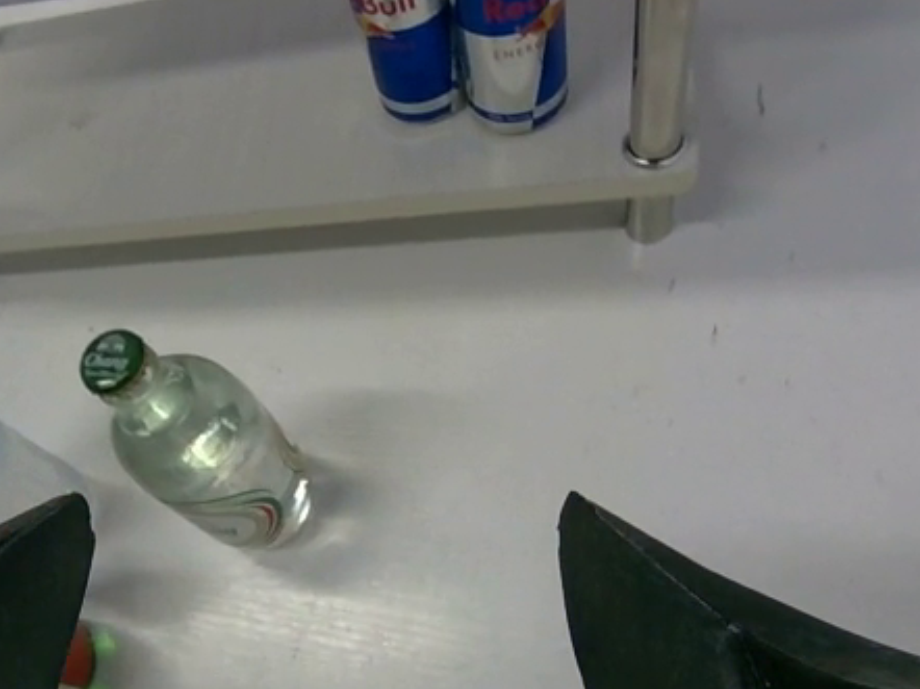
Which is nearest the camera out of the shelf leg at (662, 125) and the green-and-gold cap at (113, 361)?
The green-and-gold cap.
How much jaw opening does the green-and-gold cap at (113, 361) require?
Around 27 millimeters.
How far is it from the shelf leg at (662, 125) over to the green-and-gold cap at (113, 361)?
Around 274 millimeters.
